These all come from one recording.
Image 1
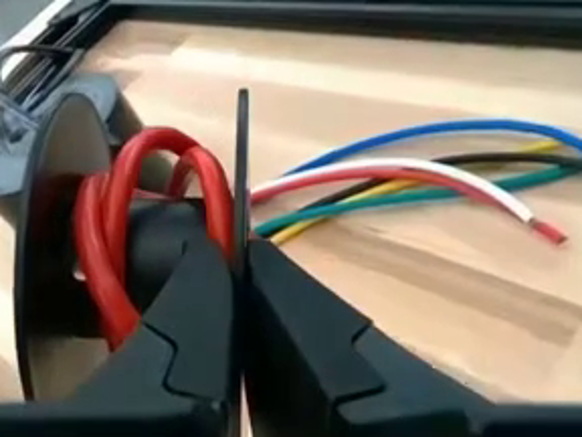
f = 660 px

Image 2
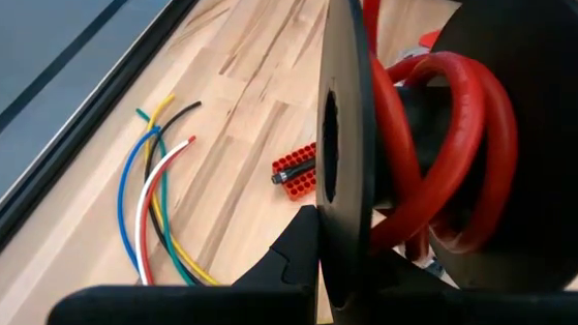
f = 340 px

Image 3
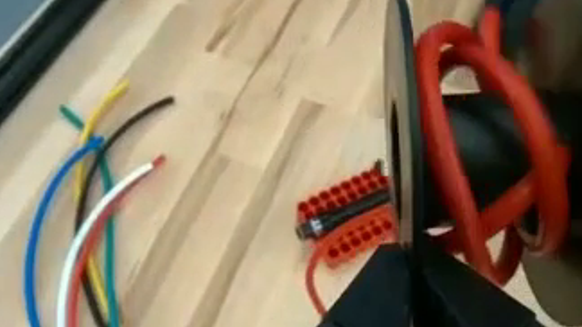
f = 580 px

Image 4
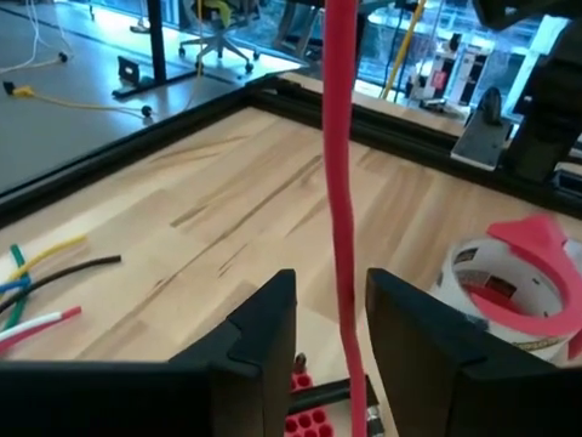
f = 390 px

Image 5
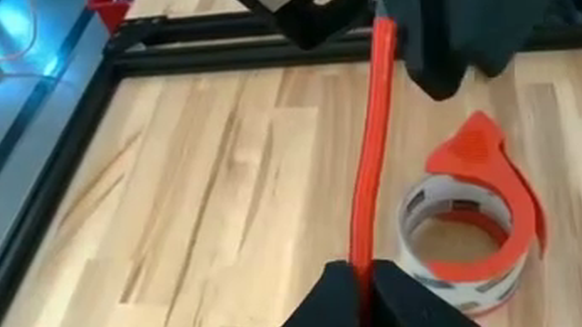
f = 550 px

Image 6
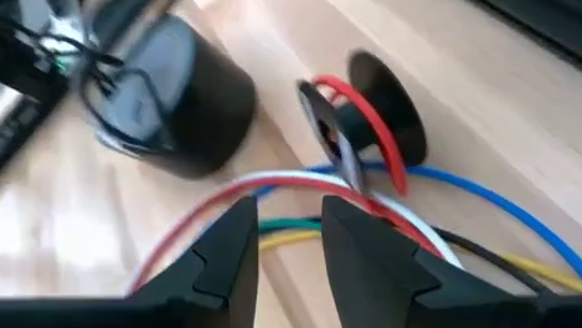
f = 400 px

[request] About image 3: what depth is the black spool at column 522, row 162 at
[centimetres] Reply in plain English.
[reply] The distance from the camera to the black spool at column 522, row 162 is 11.8 centimetres.
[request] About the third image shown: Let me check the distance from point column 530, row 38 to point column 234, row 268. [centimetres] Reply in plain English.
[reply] The direct distance between point column 530, row 38 and point column 234, row 268 works out to 26.5 centimetres.
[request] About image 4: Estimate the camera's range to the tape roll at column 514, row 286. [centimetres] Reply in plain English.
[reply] The z-distance from the camera to the tape roll at column 514, row 286 is 28.9 centimetres.
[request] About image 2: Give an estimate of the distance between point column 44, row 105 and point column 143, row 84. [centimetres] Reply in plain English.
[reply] The Euclidean distance from point column 44, row 105 to point column 143, row 84 measures 138.6 centimetres.
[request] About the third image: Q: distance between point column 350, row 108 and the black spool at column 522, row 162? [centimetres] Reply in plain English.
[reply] Measured in 3D, the distance from point column 350, row 108 to the black spool at column 522, row 162 is 31.8 centimetres.
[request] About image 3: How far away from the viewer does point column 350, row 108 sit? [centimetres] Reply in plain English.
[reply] The depth of point column 350, row 108 is 43.3 centimetres.
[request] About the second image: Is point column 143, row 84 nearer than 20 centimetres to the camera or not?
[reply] no
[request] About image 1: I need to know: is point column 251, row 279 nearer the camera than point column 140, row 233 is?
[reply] yes
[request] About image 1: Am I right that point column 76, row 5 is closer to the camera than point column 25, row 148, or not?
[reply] no
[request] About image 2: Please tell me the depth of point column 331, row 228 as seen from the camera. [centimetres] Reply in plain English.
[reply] The estimated depth of point column 331, row 228 from the camera is 8.2 centimetres.
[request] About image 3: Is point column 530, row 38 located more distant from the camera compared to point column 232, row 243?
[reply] no
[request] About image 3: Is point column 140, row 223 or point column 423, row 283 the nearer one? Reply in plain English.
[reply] Between point column 423, row 283 and point column 140, row 223, the nearer to the camera turns out to be point column 423, row 283.
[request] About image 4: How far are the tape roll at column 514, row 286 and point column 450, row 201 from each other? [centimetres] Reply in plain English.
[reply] The actual distance between the tape roll at column 514, row 286 and point column 450, row 201 is close to 14.6 centimetres.
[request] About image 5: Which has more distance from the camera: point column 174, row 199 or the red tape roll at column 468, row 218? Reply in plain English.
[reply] From the camera's viewpoint, the farther of the red tape roll at column 468, row 218 and point column 174, row 199 is point column 174, row 199.
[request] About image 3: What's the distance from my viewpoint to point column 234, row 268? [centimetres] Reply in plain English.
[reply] In camera coordinates, point column 234, row 268 has a depth of 36.5 centimetres.
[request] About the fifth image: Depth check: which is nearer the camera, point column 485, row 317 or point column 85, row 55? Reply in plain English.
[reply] For point column 485, row 317 versus point column 85, row 55, closer to the camera is point column 485, row 317.
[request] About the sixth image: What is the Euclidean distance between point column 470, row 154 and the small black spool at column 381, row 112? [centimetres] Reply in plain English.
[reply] Taking depth into account, point column 470, row 154 and the small black spool at column 381, row 112 are 5.1 centimetres apart.
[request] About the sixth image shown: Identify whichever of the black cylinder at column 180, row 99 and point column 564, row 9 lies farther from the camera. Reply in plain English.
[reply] Given the black cylinder at column 180, row 99 and point column 564, row 9, the farther one from the lens is the black cylinder at column 180, row 99.
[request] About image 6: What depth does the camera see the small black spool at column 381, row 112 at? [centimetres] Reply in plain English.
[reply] The distance from the camera to the small black spool at column 381, row 112 is 21.4 centimetres.
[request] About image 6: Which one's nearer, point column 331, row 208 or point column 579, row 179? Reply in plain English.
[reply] Looking at point column 331, row 208 and point column 579, row 179, what sits nearer the lens is point column 331, row 208.
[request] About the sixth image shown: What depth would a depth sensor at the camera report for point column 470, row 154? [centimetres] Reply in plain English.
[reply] Measured from the camera, point column 470, row 154 is 21.8 centimetres away.
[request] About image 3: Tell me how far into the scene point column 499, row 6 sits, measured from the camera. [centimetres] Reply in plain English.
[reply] The depth of point column 499, row 6 is 14.8 centimetres.
